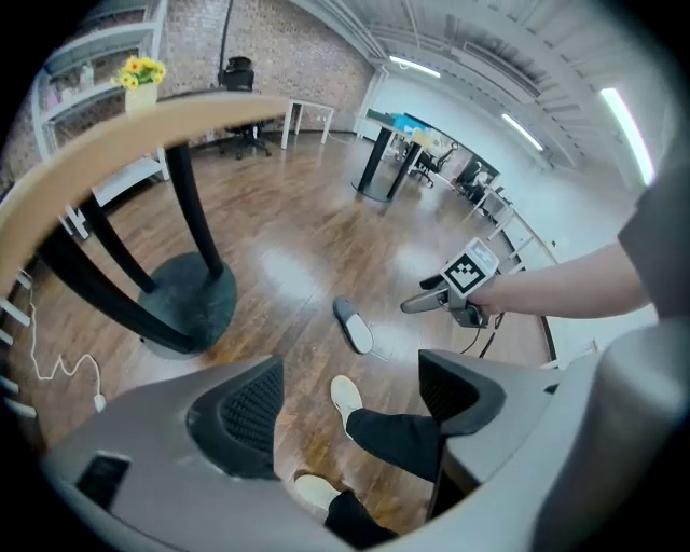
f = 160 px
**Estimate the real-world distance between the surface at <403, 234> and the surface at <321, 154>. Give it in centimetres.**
182.8

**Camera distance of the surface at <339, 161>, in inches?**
85.1

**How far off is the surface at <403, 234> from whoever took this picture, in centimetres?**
149.2

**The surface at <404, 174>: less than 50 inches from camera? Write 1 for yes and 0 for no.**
0

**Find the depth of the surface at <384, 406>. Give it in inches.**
25.0

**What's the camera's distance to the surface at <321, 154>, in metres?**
2.149

